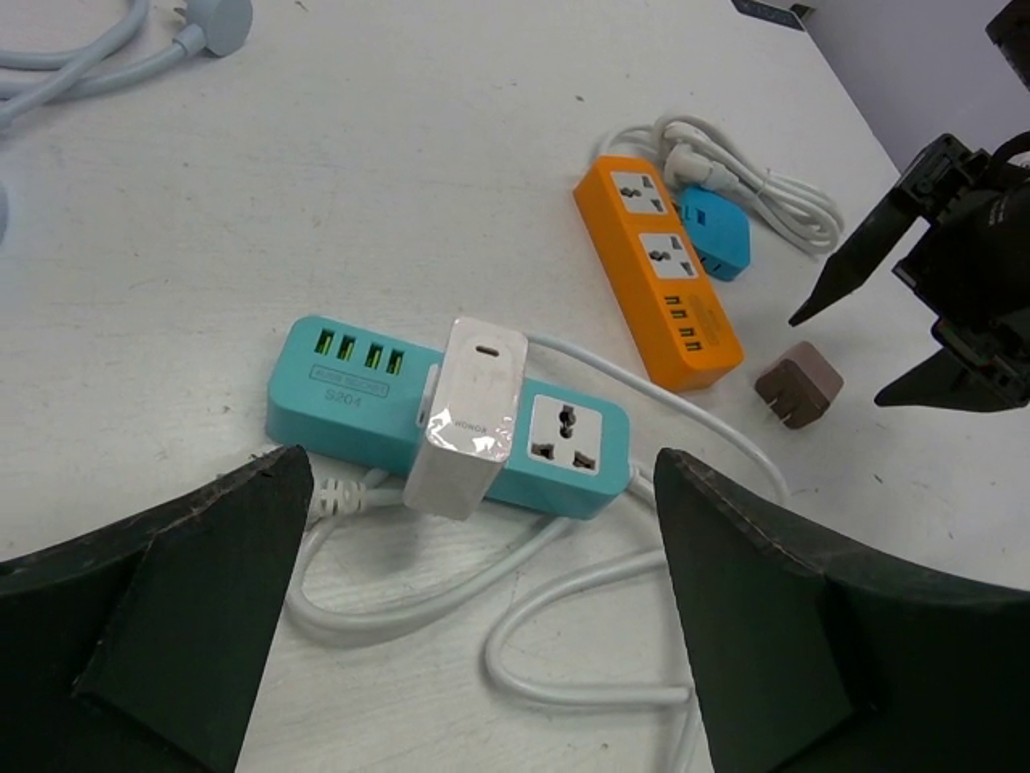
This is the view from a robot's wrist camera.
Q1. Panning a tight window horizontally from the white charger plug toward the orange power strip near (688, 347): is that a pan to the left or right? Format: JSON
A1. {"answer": "right"}

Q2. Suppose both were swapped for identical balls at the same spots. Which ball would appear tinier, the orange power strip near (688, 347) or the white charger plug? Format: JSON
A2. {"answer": "the orange power strip"}

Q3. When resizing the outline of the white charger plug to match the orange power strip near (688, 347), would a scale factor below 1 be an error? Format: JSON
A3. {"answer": "yes"}

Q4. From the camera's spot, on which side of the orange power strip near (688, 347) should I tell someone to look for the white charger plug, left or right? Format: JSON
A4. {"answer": "left"}

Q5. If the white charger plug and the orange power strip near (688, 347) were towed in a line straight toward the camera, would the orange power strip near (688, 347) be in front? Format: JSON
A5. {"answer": "no"}

